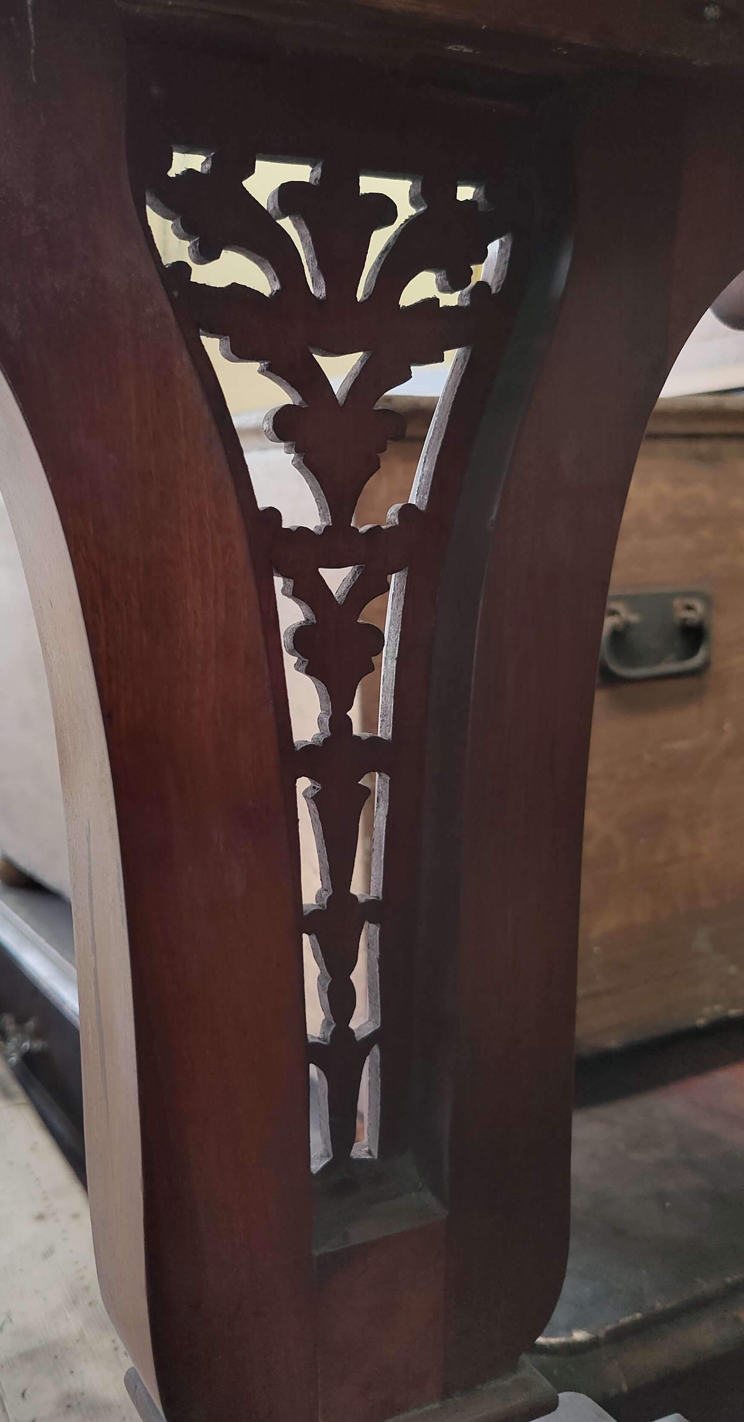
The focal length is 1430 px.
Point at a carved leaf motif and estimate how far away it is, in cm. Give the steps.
Location: (336, 468)
Edge pixels: (329, 162), (343, 1158)
Apparent size = √((343 − 329)² + (1158 − 162)²) = 996 px
Physical size ≈ 40.8 cm
Depth = focal length × physical size ÷ apparent size = 1430 × 40.8 ÷ 996 = 58.6 cm
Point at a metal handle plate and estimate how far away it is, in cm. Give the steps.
Location: (655, 636)
Edge pixels: (599, 653), (709, 620)
Apparent size = √((709 − 599)² + (653 − 620)²) = 115 px
Physical size ≈ 7.2 cm
Depth = focal length × physical size ÷ apparent size = 1430 × 7.2 ÷ 115 = 89.5 cm
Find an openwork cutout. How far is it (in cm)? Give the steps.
Location: (337, 452)
Edge pixels: (286, 77), (389, 1152)
Apparent size = √((389 − 286)² + (1152 − 77)²) = 1080 px
Physical size ≈ 44.8 cm
Depth = focal length × physical size ÷ apparent size = 1430 × 44.8 ÷ 1080 = 59.3 cm
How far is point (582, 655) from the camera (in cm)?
62.4
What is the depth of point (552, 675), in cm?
61.9
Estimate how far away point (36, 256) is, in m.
0.513
